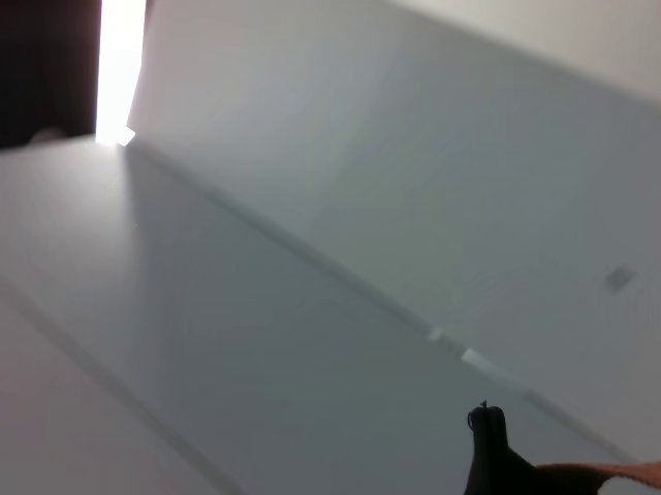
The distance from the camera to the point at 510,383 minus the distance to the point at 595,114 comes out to 11.2 centimeters.
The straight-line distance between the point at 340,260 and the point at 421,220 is 13.3 centimeters.
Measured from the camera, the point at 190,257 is 83.1 centimeters away.
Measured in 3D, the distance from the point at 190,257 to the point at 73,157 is 27.4 centimeters.
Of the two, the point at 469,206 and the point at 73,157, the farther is the point at 73,157.
